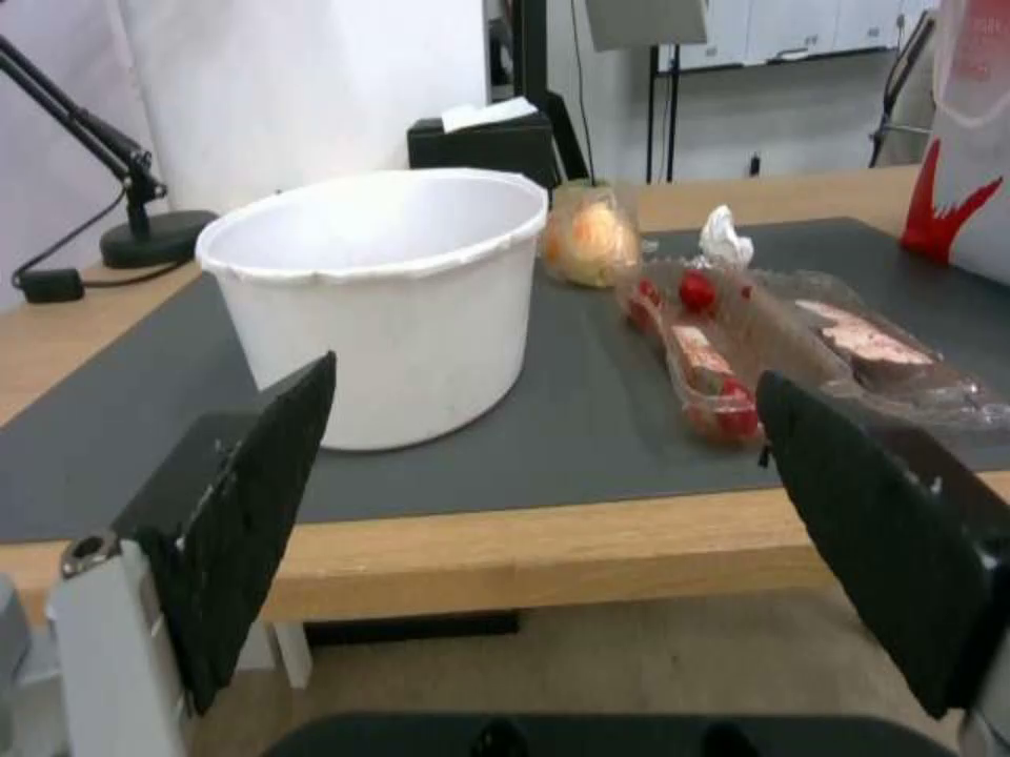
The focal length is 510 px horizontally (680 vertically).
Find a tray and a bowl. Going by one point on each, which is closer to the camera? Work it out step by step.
Tray: at (800, 353), depth ≈ 32.4 cm
Bowl: at (384, 299), depth ≈ 26.5 cm
Compare the depths: 26.5 < 32.4
Closer to the camera: bowl
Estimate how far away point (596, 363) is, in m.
0.380
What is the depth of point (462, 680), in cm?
118.6
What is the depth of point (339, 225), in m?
0.440
